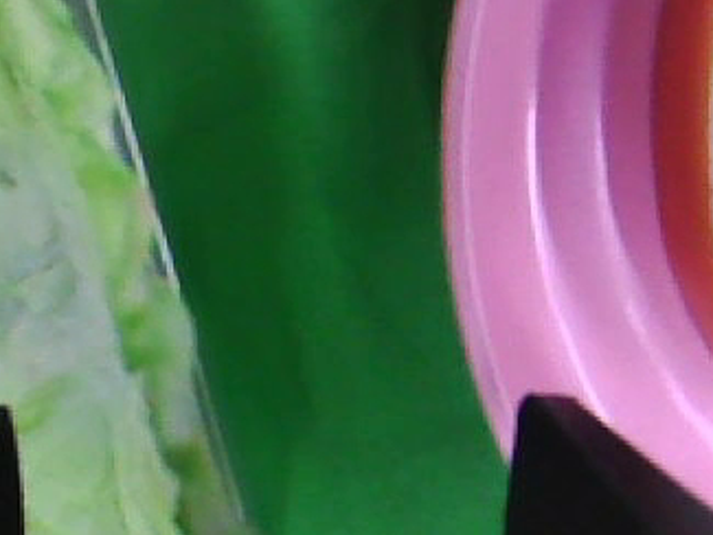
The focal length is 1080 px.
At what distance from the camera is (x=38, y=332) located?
16.4 cm

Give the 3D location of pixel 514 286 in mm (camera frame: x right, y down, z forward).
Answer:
(21, 2, 151)

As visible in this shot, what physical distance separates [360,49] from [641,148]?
0.043 metres

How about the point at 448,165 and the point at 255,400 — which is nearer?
the point at 448,165

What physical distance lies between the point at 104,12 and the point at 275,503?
3.28 inches

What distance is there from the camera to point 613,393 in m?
0.164

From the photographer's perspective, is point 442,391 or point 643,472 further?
point 442,391

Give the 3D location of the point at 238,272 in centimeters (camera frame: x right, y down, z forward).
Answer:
(-1.9, 0.1, 16.9)

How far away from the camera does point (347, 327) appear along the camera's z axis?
6.80 inches

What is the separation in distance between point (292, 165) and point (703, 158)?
58 mm

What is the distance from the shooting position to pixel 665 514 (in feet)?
0.313

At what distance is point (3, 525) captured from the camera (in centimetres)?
11.1

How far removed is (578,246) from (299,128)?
0.146 feet

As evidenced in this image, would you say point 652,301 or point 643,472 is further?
point 652,301

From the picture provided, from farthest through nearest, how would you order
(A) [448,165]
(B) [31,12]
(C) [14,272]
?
(C) [14,272]
(A) [448,165]
(B) [31,12]

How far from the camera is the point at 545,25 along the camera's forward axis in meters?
0.149

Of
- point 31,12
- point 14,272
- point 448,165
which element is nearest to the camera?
point 31,12

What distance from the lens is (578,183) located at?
0.512 feet

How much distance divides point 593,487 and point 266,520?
9.1 cm

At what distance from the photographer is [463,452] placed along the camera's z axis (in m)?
0.179

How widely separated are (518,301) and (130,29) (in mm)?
69

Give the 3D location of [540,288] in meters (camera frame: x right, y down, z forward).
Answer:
(0.026, 0.003, 0.155)

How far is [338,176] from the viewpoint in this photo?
0.166m
